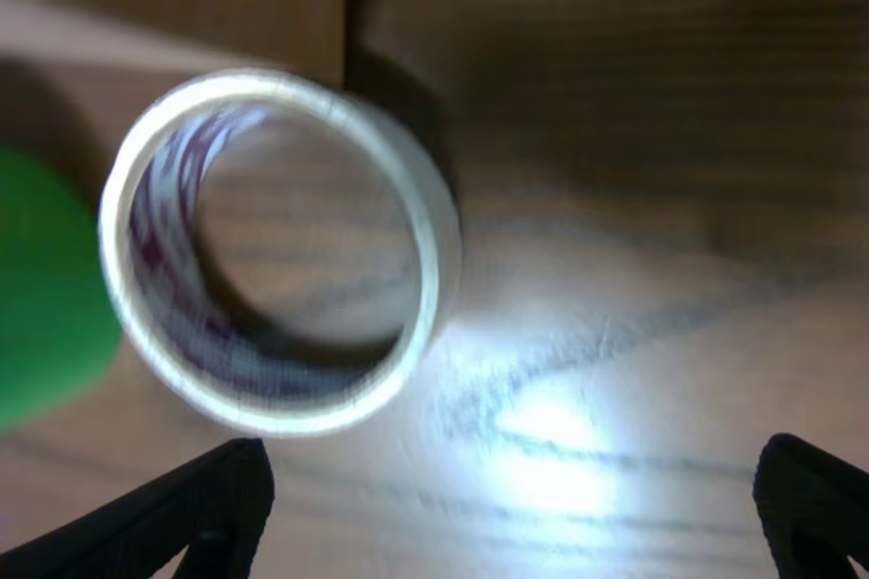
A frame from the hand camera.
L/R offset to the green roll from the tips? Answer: My estimate is 5in left.
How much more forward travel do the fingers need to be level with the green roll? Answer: 2in from the fingertips.
